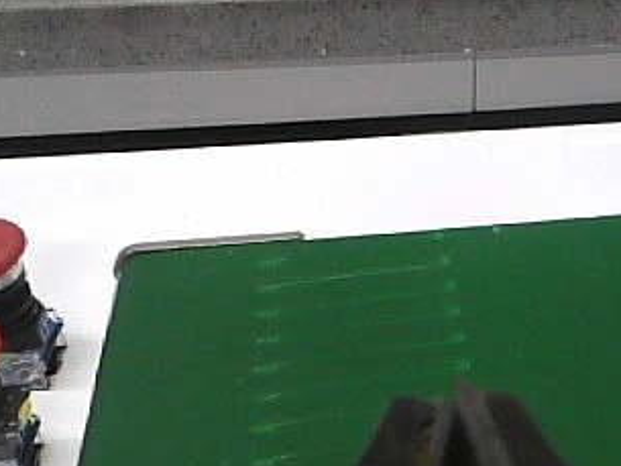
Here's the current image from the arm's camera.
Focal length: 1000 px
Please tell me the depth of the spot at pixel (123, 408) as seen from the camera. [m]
0.370
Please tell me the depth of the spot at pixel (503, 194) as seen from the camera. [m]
0.560
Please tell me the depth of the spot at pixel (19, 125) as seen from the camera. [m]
0.627
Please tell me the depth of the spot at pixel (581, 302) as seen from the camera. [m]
0.389
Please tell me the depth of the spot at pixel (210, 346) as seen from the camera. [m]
0.391
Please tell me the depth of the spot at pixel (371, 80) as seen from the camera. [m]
0.599
